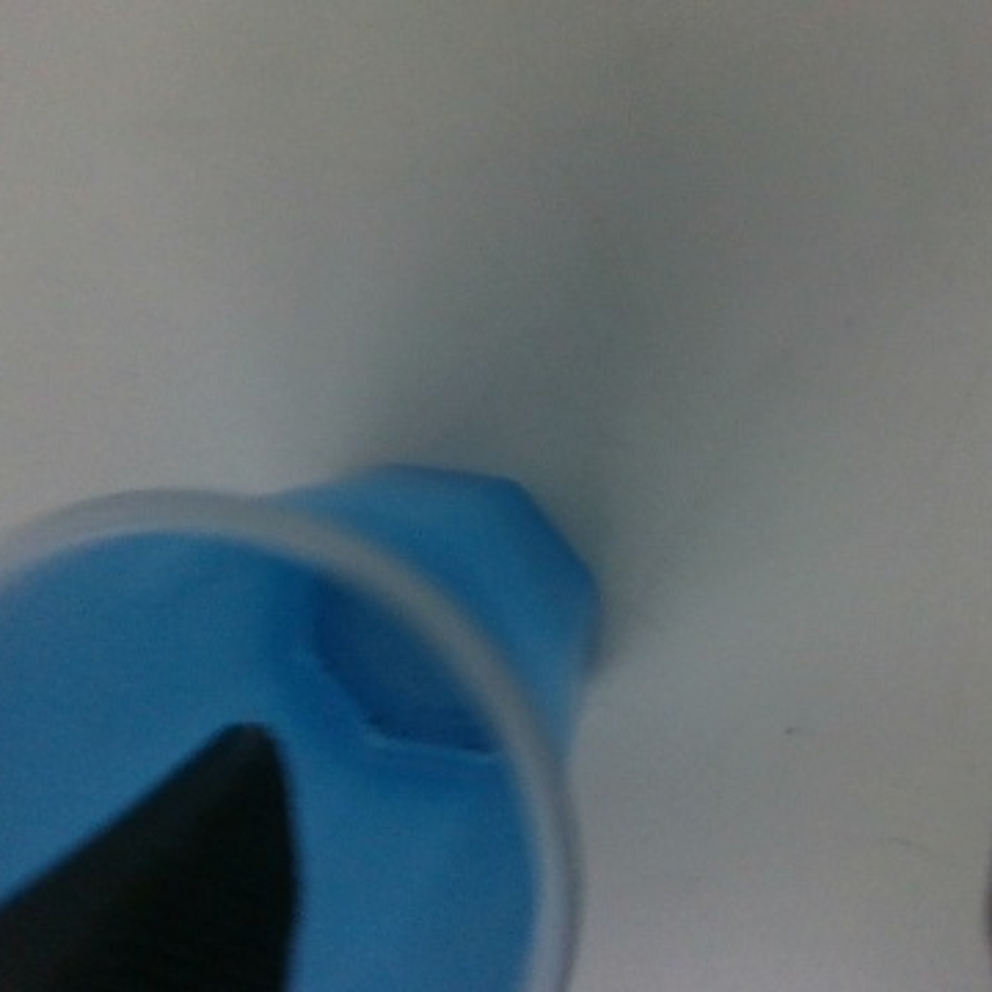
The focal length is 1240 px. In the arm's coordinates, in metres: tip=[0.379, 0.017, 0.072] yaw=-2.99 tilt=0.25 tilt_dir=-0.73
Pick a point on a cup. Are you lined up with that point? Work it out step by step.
Cup: pixel (136, 690)
Where the gripper would land: (685, 659)
Gap right in the picture ≈ -0.068 m
Gap up in the picture ≈ 0.001 m
Picture right, in the arm's axes = (cos(yaw), sin(yaw)) = (cos(-2.99), sin(-2.99)) = (-0.989, -0.151)
Picture up, in the arm's axes = (-sin(yaw), cos(yaw)) = (0.151, -0.989)
Move = gap right × picture right + gap up × picture up = -0.068 × (-0.989, -0.151) + 0.001 × (0.151, -0.989) = (0.067, 0.009) m
Target = tip + move = (0.379, 0.017) + (0.067, 0.009) = (0.446, 0.026) m
Length of the move = √(0.067² + 0.009²) = 0.068 m
Lined up (within 0.02 m)? 0.068 ≥ 0.02, so no
